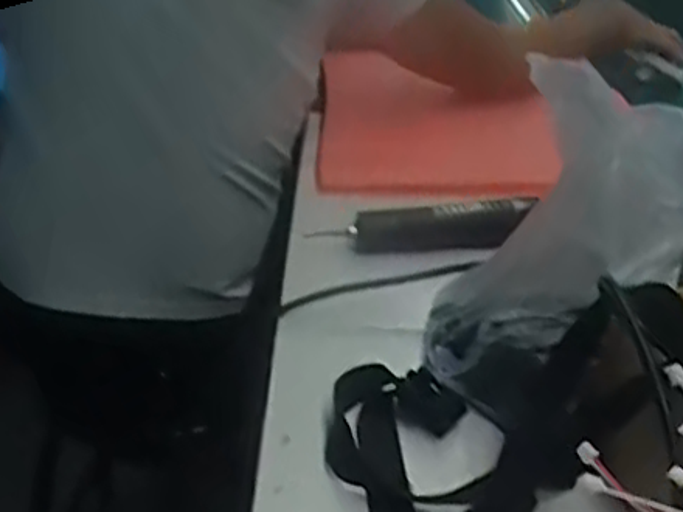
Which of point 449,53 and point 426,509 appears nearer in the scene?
point 426,509

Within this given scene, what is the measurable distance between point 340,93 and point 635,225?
0.61 metres

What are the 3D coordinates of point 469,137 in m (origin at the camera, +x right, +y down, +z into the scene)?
(0.165, -0.153, 1.182)

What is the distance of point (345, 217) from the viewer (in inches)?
31.19

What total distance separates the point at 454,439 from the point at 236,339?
652 mm

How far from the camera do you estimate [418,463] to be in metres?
0.54

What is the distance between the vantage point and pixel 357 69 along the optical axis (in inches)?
42.01

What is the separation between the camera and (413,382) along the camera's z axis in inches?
23.03

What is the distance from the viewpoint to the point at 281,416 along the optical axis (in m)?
0.57

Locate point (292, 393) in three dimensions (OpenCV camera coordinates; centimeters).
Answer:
(-3.1, 8.7, 58.4)

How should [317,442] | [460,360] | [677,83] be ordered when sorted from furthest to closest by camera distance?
[677,83] → [460,360] → [317,442]

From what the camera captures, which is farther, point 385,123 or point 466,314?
point 385,123

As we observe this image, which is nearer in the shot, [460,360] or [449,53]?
[460,360]

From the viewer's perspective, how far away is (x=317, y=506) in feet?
1.65

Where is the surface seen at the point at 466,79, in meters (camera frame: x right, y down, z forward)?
(0.155, -0.219, 1.140)

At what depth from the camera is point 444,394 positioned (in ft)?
1.91

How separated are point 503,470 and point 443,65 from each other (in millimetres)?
692

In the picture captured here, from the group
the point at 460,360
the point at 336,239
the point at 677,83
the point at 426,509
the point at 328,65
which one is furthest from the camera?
the point at 677,83

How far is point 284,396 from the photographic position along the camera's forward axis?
0.58 m

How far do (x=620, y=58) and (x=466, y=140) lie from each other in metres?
0.27

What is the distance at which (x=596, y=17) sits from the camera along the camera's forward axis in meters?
1.21

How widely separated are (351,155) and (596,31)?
41.2 centimetres

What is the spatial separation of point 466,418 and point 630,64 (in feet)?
2.79
